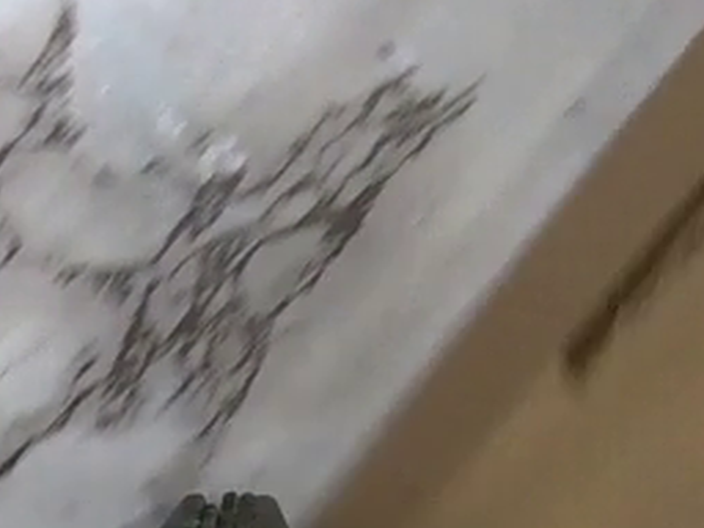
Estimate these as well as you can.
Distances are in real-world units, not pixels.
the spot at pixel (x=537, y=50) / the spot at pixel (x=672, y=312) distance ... 47 mm
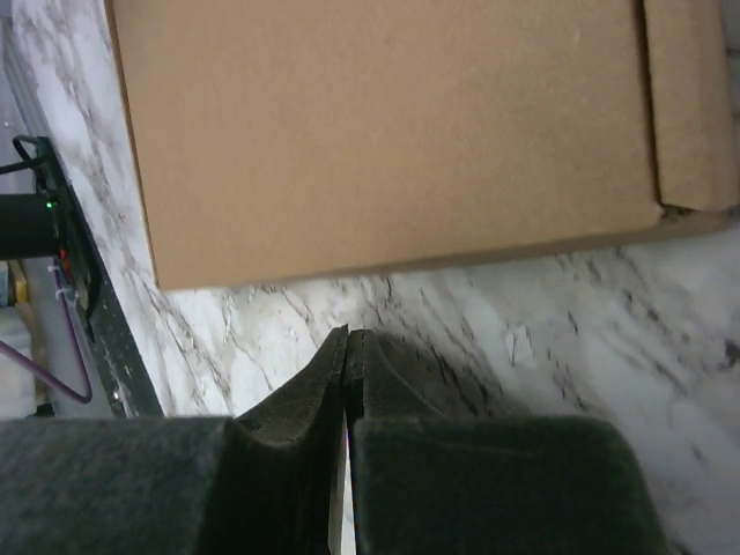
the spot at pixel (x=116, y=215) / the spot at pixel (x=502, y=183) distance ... 337 mm
